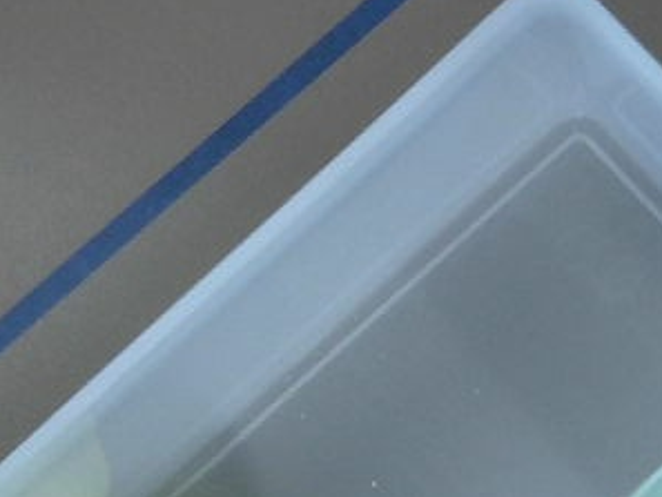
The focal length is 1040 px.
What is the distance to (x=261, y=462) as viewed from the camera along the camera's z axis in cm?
35.2

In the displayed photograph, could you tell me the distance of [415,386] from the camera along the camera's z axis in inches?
13.30

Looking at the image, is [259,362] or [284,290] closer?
[284,290]

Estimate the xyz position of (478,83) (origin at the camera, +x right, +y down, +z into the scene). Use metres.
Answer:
(0.037, -0.041, 0.257)

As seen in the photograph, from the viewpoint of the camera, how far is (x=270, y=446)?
1.152 ft

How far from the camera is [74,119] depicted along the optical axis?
384 millimetres

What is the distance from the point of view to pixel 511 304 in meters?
0.330

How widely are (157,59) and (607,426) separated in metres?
0.201

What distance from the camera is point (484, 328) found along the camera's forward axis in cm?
33.2

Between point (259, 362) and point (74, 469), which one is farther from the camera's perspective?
point (259, 362)

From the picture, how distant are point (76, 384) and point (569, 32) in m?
0.218

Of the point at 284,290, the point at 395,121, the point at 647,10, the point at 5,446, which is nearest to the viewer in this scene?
the point at 395,121

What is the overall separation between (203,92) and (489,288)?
0.402 feet

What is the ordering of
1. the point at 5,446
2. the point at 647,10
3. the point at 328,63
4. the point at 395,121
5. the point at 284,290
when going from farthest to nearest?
1. the point at 5,446
2. the point at 328,63
3. the point at 647,10
4. the point at 284,290
5. the point at 395,121

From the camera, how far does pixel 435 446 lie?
334 mm

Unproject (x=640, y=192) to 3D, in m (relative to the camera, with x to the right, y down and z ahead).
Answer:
(0.098, -0.018, 0.320)

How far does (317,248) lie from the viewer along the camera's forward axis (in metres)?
0.277

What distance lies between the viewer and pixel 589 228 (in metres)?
0.324

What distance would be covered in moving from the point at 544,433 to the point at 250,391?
0.098m

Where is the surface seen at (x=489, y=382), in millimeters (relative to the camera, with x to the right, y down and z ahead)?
(51, 43, 330)

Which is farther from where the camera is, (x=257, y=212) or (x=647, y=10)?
(x=257, y=212)

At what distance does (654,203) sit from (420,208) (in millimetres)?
75

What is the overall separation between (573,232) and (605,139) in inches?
1.25
